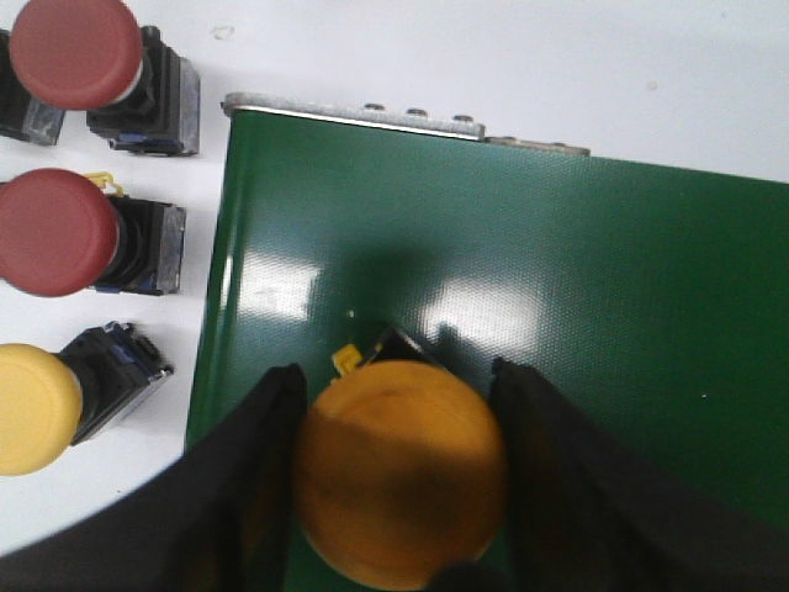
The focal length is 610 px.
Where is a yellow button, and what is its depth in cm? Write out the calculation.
Position in the image: (40, 389)
Endpoints: (41, 349), (41, 468)
Size in pixels = 468 - 349 = 119 px
True size ≈ 3.4 cm
Distance from the camera = focal length × true size / size in pixels = 610 × 3.4 / 119 = 17.4 cm
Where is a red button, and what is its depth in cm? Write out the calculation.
Position in the image: (58, 222)
Endpoints: (59, 169), (59, 295)
Size in pixels = 295 - 169 = 126 px
True size ≈ 3.7 cm
Distance from the camera = focal length × true size / size in pixels = 610 × 3.7 / 126 = 17.9 cm
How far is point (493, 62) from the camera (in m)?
0.260
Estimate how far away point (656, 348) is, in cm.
18.5
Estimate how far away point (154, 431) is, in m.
0.252
